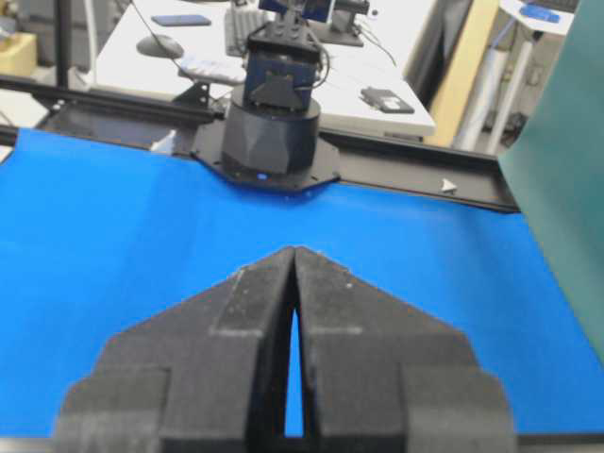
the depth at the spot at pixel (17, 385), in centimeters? 46.3cm, roughly.
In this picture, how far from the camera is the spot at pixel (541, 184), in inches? 31.3in.
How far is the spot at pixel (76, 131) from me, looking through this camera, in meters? Depth: 0.809m.
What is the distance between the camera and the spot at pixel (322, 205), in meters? Its depth is about 0.747m.
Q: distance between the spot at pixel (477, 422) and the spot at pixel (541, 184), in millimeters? Best guess: 779mm.
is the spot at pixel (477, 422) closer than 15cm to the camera Yes.
